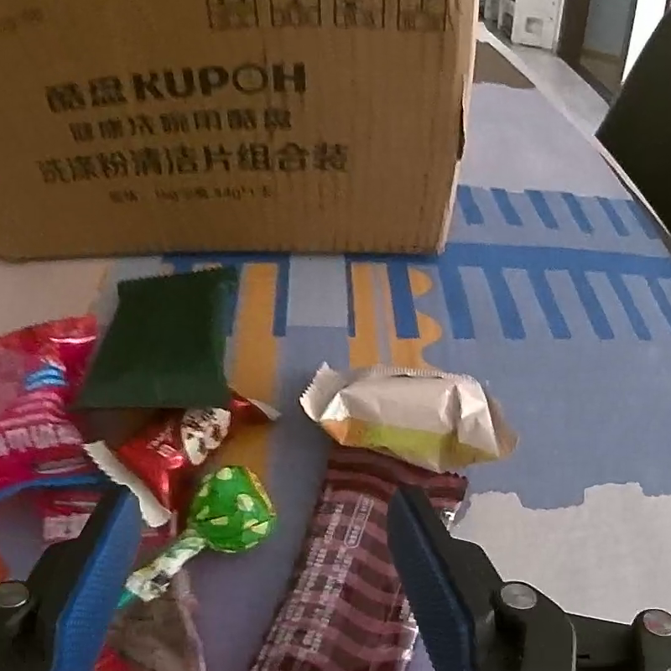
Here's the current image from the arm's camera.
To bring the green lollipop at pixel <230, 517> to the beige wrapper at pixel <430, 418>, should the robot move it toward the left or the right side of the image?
Right.
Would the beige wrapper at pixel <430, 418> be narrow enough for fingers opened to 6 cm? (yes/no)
Yes.
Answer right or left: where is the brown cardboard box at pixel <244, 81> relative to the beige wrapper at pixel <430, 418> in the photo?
Left.
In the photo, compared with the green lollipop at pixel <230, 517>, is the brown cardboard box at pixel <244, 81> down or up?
Up.
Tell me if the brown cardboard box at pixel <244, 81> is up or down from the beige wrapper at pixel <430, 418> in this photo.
Up.
